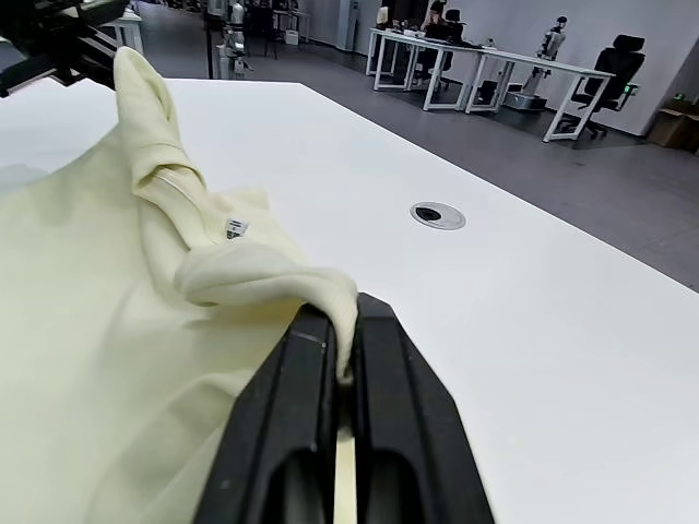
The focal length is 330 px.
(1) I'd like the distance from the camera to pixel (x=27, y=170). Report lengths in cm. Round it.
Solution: About 34 cm.
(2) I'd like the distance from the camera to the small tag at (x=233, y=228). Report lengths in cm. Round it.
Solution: About 28 cm.
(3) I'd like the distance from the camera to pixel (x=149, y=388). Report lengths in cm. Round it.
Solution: About 17 cm.
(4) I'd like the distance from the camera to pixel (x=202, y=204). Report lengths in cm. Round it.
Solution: About 25 cm.
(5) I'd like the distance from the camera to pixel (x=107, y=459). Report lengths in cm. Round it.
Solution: About 15 cm.
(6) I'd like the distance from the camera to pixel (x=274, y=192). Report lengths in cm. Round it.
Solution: About 38 cm.
